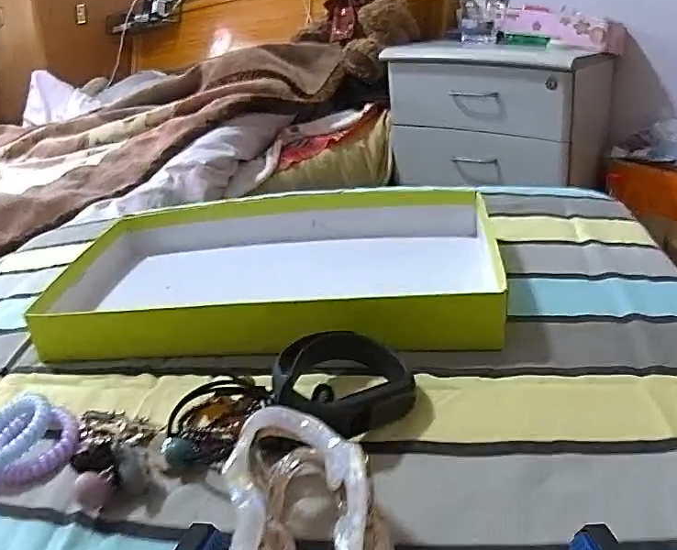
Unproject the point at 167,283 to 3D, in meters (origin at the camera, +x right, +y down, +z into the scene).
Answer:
(-0.119, 0.003, 0.384)

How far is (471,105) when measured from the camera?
3.503 feet

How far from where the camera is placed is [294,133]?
1.144m

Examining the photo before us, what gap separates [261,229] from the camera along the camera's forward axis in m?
0.423

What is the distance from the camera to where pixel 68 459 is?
237 mm

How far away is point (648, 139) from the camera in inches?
47.87

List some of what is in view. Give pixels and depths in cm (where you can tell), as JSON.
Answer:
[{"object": "grey nightstand", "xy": [490, 113], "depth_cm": 105.4}, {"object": "lime green box", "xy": [270, 287]}, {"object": "black band", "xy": [343, 379]}]

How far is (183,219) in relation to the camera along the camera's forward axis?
1.407 ft

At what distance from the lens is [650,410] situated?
0.221 m

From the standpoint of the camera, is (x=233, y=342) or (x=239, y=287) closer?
(x=233, y=342)

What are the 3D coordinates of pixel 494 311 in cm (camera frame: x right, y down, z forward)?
(7.5, 1.6, 26.6)

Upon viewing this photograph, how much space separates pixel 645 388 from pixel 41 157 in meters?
1.548

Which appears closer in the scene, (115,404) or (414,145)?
(115,404)

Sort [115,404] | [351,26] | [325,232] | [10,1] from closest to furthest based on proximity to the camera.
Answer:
[115,404] < [325,232] < [351,26] < [10,1]

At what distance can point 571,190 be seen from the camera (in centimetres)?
48.5

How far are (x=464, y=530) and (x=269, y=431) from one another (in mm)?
79

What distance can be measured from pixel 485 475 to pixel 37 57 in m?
2.395

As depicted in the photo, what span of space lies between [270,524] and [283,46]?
51.45 inches
